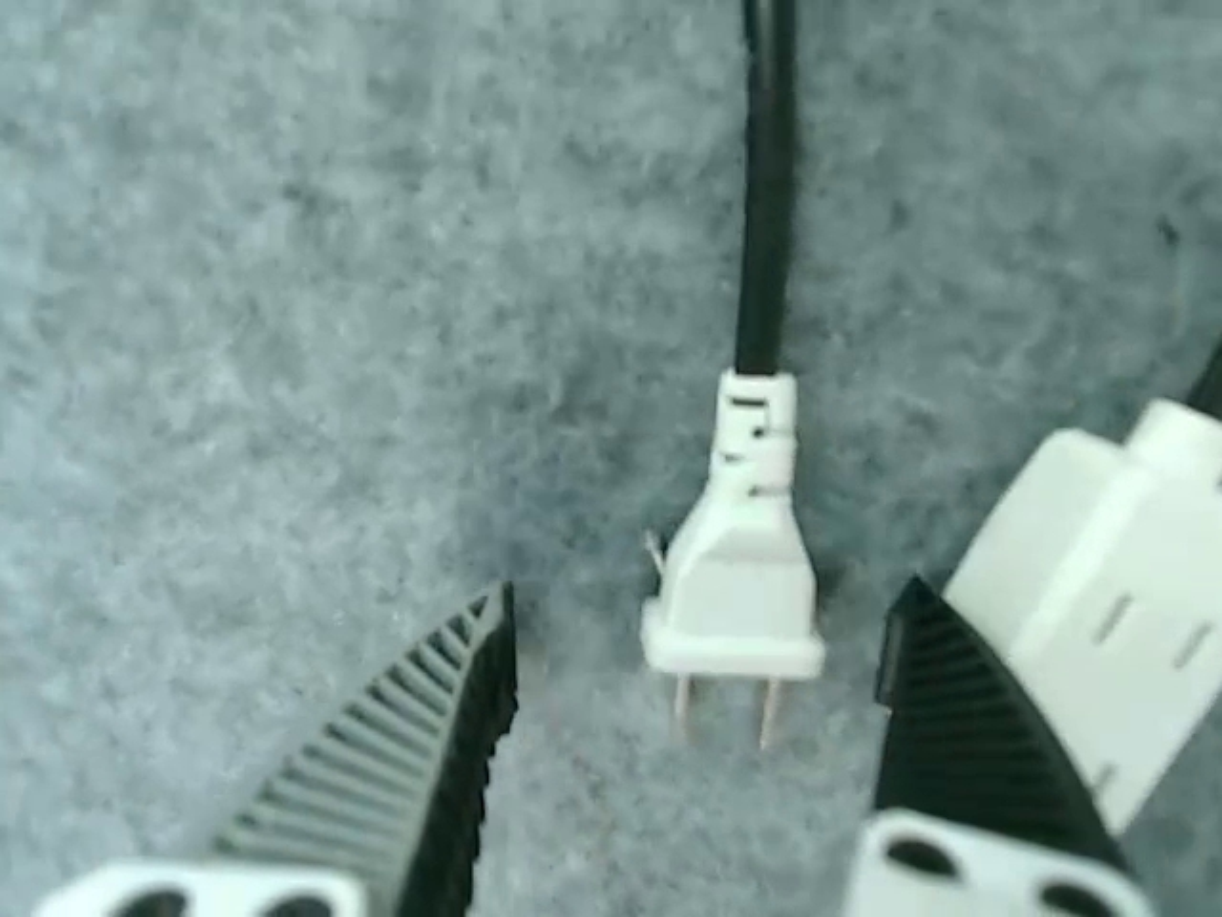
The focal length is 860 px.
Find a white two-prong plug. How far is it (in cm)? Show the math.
Position in the image: (732, 610)
Edge pixels: (659, 568), (805, 552)
Apparent span = sqrt((805 - 659)^2 + (568 - 552)^2) = 147 px
True span ≈ 2.0 cm
Distance from the camera = focal length * true span / apparent span = 860 * 2.0 / 147 = 11.7 cm
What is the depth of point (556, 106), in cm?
10.1
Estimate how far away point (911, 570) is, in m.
0.123
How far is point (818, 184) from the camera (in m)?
0.105
